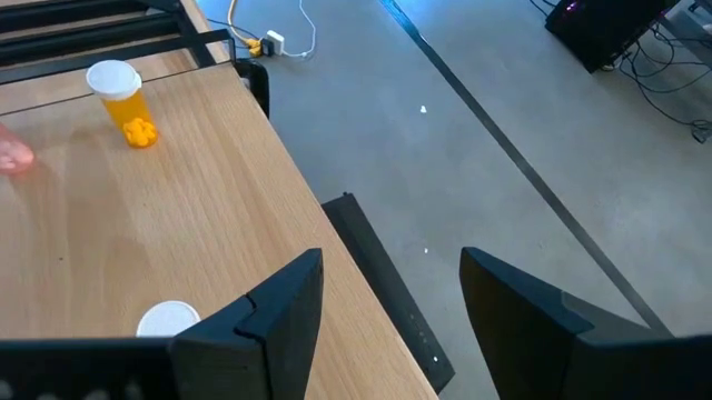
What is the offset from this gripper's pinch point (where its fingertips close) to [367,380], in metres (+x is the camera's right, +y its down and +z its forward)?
(-0.008, 0.096, 0.118)

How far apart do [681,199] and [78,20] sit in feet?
8.42

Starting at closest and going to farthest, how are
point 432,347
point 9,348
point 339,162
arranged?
point 9,348 → point 432,347 → point 339,162

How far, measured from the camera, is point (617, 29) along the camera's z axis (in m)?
2.10

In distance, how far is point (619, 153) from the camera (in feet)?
6.43

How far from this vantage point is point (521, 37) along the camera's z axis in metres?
2.22

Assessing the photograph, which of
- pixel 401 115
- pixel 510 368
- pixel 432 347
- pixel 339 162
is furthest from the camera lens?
pixel 401 115

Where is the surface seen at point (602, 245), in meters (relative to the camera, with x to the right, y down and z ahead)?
(1.099, 0.204, 1.639)

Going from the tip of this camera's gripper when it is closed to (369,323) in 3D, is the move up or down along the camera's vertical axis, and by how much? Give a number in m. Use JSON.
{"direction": "down", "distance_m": 0.065}

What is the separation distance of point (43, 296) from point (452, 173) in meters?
1.52

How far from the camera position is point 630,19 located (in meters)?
2.04

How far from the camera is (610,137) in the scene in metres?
2.00

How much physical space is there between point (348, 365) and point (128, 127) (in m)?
0.22

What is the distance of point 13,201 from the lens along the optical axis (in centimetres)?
22.4

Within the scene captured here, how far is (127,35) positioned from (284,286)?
541 millimetres

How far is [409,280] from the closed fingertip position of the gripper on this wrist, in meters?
1.26

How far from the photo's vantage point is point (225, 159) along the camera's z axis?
27.2cm

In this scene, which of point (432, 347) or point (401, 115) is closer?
point (432, 347)

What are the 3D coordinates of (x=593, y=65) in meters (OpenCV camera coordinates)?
(1.471, -0.869, 2.277)

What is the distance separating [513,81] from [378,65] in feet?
2.59

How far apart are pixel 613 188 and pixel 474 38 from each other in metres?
1.12

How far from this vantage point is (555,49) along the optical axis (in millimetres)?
2259

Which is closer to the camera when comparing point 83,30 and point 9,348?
point 9,348

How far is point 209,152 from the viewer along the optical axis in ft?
0.89

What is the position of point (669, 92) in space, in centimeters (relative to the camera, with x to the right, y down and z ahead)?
(204.1, -72.2, 237.5)

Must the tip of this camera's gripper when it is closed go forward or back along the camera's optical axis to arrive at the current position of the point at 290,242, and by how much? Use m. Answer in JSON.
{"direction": "forward", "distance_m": 0.146}

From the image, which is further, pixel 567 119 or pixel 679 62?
pixel 679 62
